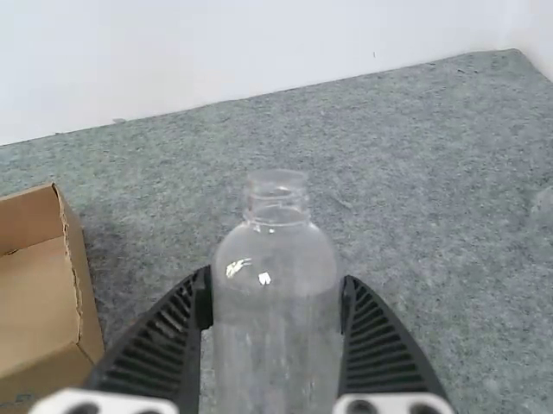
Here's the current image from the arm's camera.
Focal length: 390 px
I need to know: is the box @ column 34, row 276 over 18 cm from the camera?
a: Yes
b: No
Answer:
a: Yes
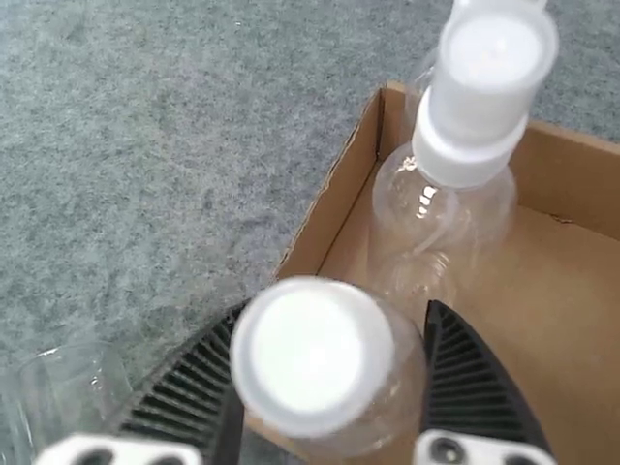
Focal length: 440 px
I need to know: is the capped bottle @ column 310, row 354 over 3 cm from the camera?
a: No
b: Yes
Answer:
b: Yes
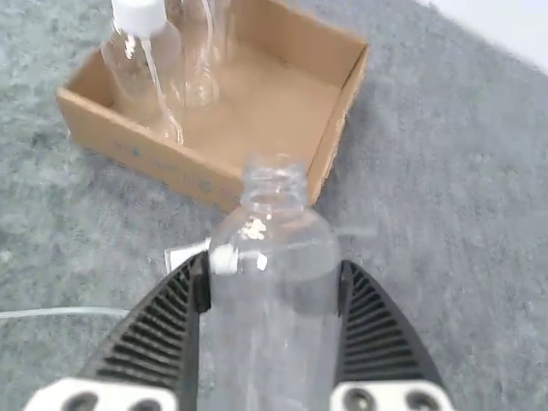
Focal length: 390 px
I need to know: is the spot at column 273, row 80 over 20 cm from the camera?
a: No
b: Yes
Answer:
b: Yes
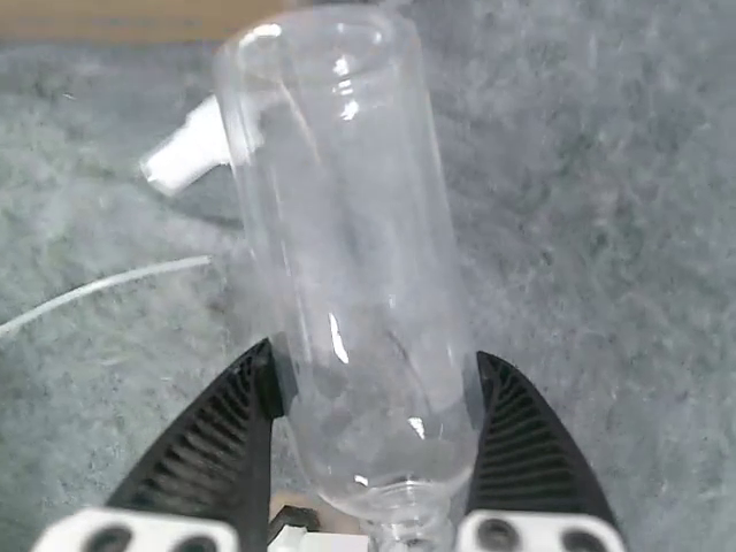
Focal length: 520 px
I need to know: is the spot at column 439, row 55 over 40 cm from the camera?
a: No
b: Yes
Answer:
a: No
